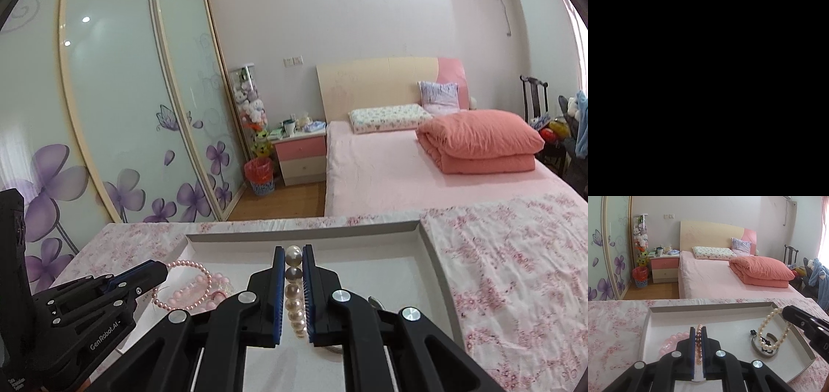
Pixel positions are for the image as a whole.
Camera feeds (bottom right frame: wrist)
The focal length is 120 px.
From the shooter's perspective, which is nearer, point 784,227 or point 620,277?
point 620,277

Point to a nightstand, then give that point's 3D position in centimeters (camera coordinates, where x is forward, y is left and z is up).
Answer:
[664,268], at (177.2, 69.2, 41.6)

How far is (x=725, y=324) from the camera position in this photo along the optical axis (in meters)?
0.26

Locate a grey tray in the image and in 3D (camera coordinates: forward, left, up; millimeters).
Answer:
[709,308], at (270, -3, -34)

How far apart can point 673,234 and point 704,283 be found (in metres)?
1.34

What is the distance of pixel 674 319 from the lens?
0.814 feet

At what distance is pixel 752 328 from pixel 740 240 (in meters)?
2.18

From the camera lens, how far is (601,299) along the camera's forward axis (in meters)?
0.91

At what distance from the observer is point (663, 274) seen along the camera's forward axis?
1825 millimetres

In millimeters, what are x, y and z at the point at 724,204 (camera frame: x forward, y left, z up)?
(1744, -339, 1654)

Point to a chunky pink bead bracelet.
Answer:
[675,340]

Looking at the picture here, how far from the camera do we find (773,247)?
8.005 feet

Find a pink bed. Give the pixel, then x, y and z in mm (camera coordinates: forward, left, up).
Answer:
[727,275], at (1317, -215, 208)

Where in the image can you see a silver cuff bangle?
(765, 354)

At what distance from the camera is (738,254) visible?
6.473ft

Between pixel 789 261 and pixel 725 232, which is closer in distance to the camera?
pixel 725 232

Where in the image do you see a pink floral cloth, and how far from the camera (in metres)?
[597,333], 0.171 metres

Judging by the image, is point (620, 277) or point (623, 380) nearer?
point (623, 380)

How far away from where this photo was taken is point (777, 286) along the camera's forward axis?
1233 millimetres

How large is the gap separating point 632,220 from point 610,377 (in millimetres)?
2226

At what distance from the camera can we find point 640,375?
0.154 feet

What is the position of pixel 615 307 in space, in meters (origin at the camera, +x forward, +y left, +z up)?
(0.257, 0.257, -0.033)

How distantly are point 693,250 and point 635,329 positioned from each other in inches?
72.25
